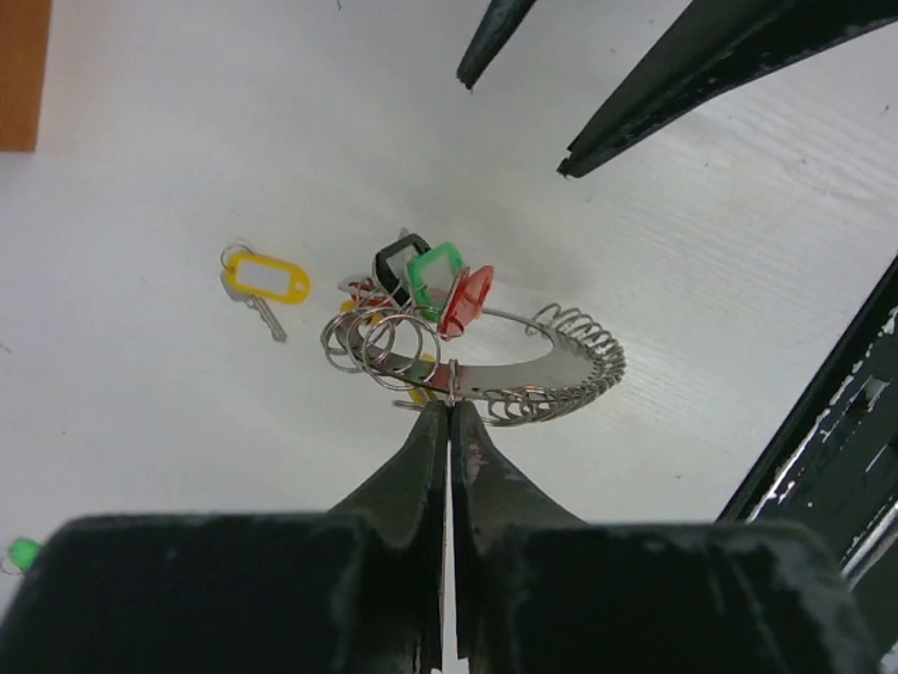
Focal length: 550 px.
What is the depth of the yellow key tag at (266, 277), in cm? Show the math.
True size ≈ 4.8 cm
Opposite edges: (227, 267), (308, 289)
Apparent size = √((308 - 227)² + (289 - 267)²) = 84 px
Distance = focal length × true size / apparent size = 550 × 4.8 / 84 = 31.4 cm
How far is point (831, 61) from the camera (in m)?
0.249
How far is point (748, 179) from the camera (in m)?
0.267
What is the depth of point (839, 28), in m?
0.088
